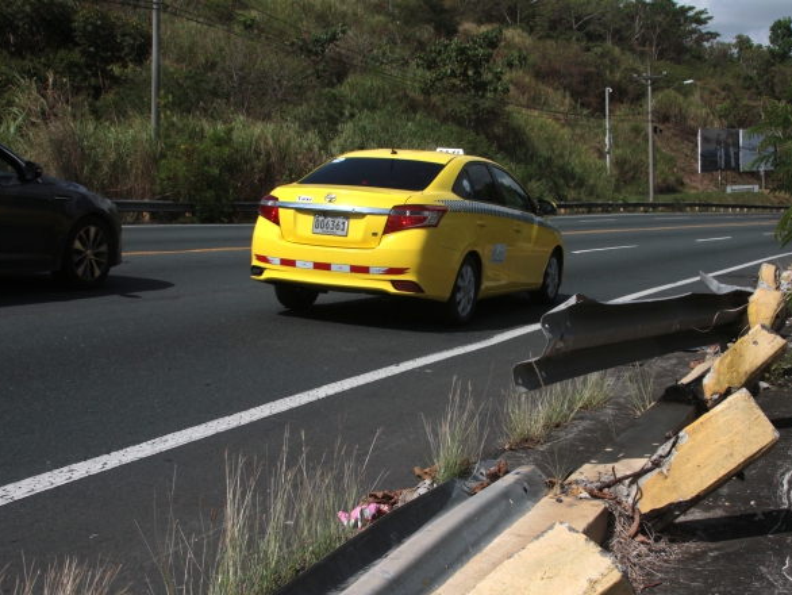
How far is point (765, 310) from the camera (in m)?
7.383
